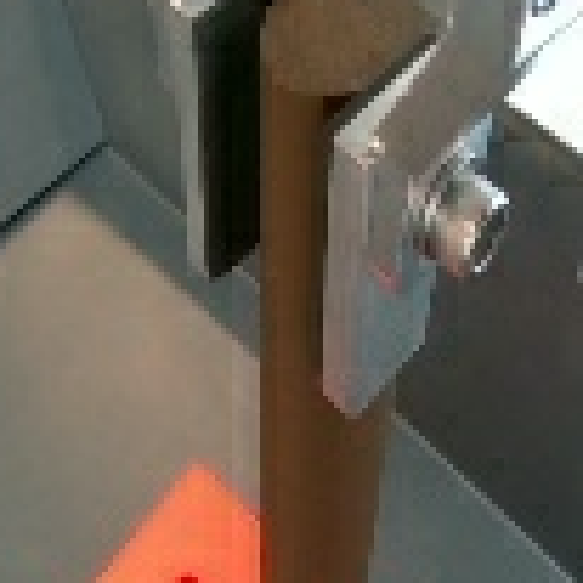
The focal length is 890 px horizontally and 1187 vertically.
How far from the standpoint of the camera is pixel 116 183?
599 millimetres

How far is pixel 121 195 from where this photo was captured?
59.5cm

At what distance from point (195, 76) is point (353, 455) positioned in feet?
0.217

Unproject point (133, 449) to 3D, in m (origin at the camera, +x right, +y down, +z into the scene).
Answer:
(-0.090, 0.067, 0.494)

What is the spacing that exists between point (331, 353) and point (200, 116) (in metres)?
0.036

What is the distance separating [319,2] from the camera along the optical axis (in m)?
0.142

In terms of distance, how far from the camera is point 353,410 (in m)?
0.147

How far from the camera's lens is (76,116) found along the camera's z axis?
1.973 ft

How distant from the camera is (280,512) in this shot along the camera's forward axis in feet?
0.621

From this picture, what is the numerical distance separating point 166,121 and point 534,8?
0.471 meters

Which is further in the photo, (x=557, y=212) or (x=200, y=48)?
(x=557, y=212)

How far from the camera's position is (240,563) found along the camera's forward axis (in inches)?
15.99

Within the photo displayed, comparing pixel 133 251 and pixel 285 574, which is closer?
pixel 285 574

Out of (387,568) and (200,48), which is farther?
(387,568)

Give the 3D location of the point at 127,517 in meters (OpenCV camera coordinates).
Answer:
(-0.089, 0.092, 0.472)

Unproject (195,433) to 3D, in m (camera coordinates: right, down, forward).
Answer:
(-0.055, 0.061, 0.502)

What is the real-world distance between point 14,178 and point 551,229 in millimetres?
337

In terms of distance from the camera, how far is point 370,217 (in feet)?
0.406

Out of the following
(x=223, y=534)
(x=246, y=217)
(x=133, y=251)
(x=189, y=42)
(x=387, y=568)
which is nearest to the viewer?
(x=189, y=42)

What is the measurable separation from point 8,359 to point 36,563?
0.107m

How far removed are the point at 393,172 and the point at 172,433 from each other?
39.9cm

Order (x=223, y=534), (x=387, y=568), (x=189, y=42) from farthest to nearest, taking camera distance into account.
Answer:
(x=387, y=568) > (x=223, y=534) > (x=189, y=42)

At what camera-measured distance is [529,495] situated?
0.476 m
